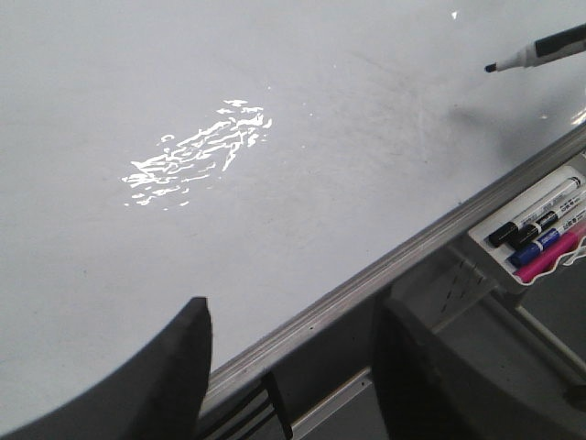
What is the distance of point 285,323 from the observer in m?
0.295

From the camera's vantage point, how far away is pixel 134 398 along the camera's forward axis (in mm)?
69

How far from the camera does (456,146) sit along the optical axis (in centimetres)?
33.5

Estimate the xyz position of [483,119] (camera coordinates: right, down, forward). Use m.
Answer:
(0.143, -0.062, 0.342)

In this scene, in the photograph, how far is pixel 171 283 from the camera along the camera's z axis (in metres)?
0.260

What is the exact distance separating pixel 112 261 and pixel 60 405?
0.261 ft

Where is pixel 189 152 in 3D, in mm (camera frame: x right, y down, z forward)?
(-60, -28, 258)

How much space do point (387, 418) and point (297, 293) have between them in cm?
19.5

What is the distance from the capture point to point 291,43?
0.276 metres

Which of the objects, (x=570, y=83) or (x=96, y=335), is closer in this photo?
(x=96, y=335)

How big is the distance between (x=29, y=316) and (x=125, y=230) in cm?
6.2

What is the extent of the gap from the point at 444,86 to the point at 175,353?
29.6 cm

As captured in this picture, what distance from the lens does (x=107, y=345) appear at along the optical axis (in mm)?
248

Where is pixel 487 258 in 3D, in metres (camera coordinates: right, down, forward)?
(0.206, 0.061, 0.483)

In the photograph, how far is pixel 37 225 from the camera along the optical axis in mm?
229

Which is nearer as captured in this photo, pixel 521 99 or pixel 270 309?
pixel 270 309

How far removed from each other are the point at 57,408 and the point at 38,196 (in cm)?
11.1

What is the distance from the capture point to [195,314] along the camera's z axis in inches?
3.85

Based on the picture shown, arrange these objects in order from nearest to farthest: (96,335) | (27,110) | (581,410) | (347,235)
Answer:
1. (27,110)
2. (96,335)
3. (347,235)
4. (581,410)

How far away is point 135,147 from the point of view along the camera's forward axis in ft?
0.806

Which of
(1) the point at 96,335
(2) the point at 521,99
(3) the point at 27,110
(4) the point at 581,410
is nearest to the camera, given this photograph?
(3) the point at 27,110
